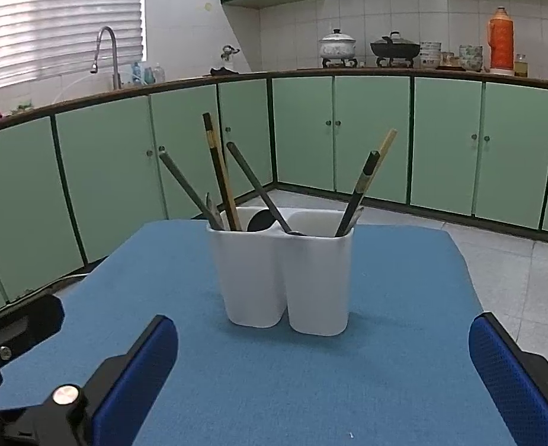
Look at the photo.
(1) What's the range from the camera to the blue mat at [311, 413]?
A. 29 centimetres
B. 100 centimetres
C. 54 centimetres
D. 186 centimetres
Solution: A.
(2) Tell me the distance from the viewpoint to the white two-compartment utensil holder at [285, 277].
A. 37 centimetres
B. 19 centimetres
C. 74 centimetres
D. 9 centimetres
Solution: A.
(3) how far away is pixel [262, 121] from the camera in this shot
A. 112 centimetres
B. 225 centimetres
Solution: B.
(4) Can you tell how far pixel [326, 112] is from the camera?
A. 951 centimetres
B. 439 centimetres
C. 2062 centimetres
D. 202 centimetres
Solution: D.
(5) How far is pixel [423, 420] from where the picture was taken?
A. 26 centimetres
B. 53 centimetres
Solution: A.
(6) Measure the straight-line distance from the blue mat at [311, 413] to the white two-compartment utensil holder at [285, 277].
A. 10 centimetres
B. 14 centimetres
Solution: B.
